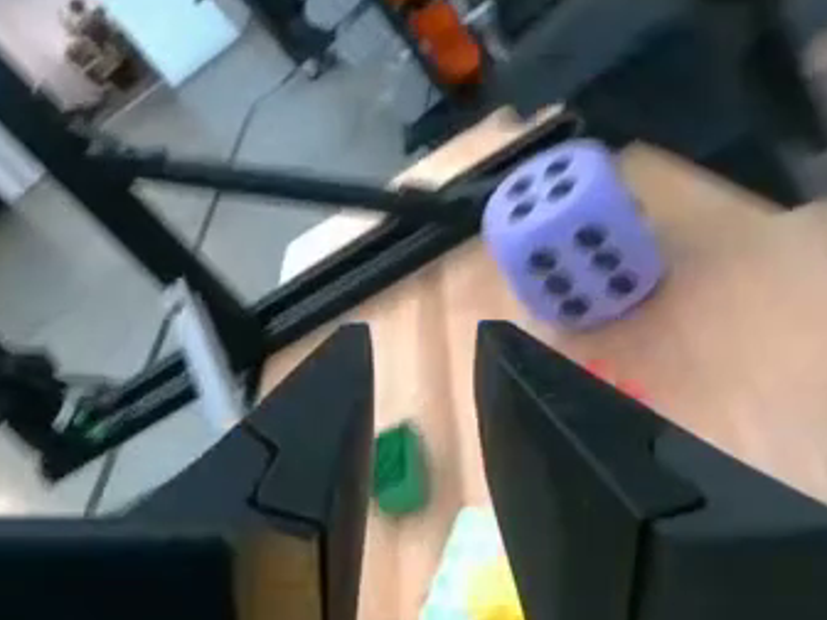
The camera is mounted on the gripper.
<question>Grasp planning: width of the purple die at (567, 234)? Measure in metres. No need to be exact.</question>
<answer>0.08 metres</answer>
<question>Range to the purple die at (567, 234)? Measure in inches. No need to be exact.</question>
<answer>17 inches</answer>
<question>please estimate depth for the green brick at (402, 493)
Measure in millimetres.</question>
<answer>443 millimetres</answer>
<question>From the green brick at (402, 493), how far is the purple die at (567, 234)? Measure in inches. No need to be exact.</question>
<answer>7 inches</answer>
